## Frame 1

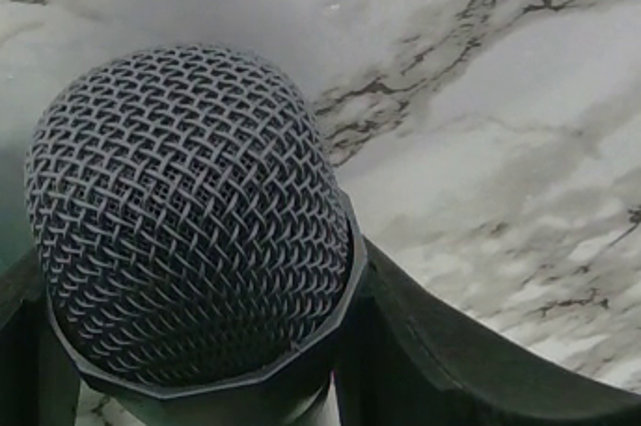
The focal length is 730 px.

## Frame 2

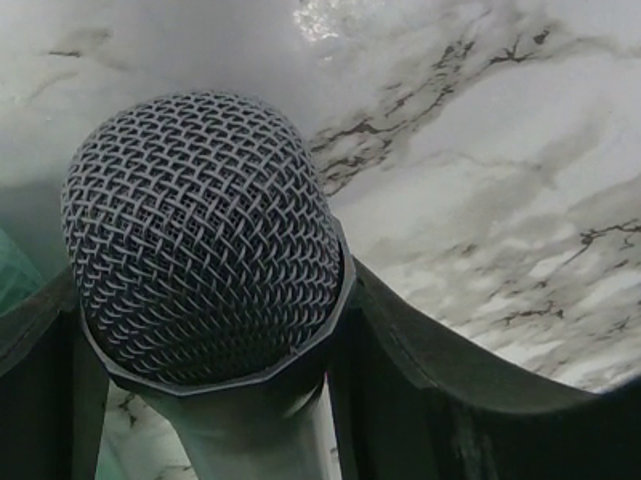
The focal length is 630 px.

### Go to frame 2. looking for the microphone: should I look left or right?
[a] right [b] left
[b]

